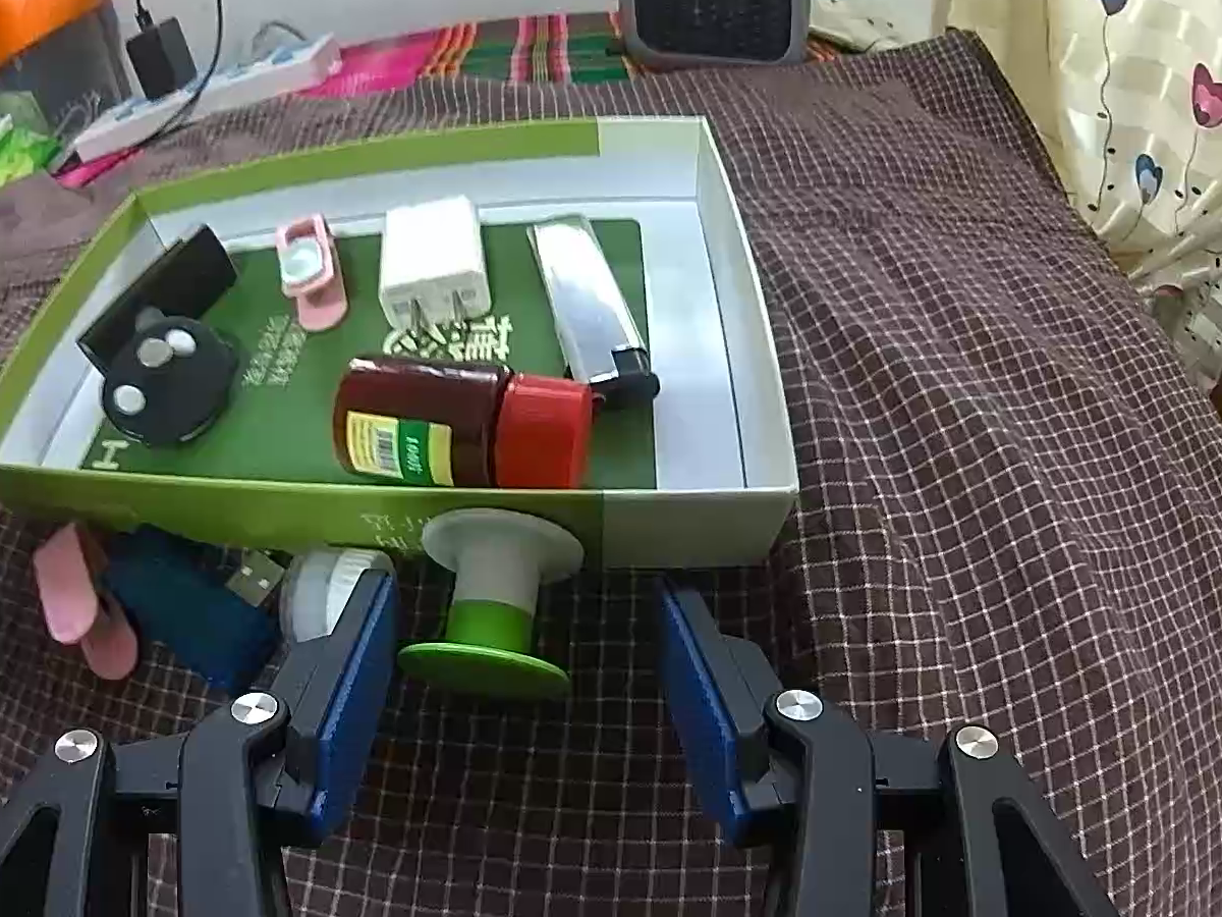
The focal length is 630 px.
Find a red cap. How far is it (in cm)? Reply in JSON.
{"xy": [543, 431], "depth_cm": 13.0}
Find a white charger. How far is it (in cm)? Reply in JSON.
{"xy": [435, 279], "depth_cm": 17.8}
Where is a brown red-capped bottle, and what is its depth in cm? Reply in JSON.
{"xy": [412, 422], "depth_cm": 13.4}
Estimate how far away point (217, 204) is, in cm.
23.1
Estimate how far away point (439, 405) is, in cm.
13.4
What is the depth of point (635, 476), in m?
0.15
